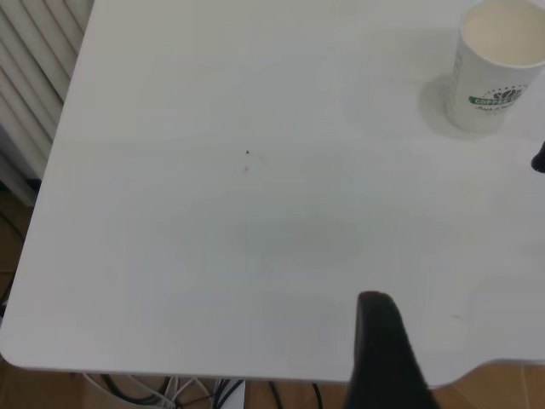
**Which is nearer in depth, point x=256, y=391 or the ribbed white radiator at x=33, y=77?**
Going with the ribbed white radiator at x=33, y=77.

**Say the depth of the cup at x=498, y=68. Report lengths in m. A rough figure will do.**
0.45 m or so.

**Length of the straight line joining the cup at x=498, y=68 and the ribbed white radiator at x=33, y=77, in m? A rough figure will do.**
Around 0.84 m, point to point.

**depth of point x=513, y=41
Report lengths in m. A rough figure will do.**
Roughly 0.49 m from the viewpoint.

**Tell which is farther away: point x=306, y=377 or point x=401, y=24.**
Point x=401, y=24, it's more distant.

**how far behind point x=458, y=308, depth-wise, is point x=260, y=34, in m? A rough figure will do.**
Around 0.16 m deeper.

